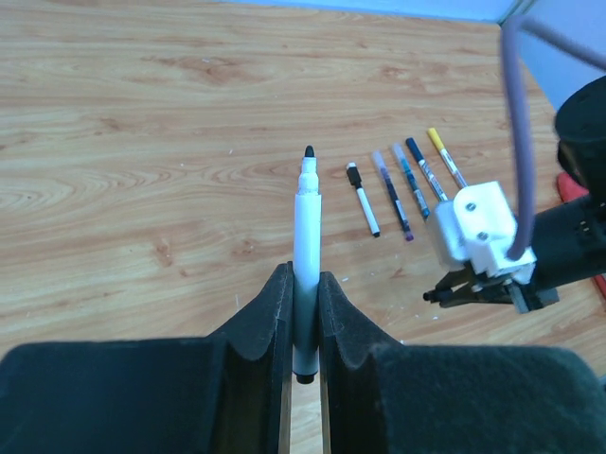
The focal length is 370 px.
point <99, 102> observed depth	0.454 m
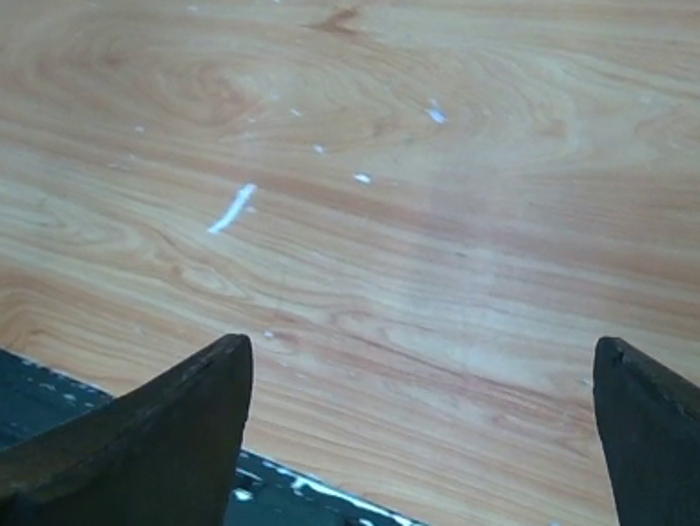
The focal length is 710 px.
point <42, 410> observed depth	0.412 m
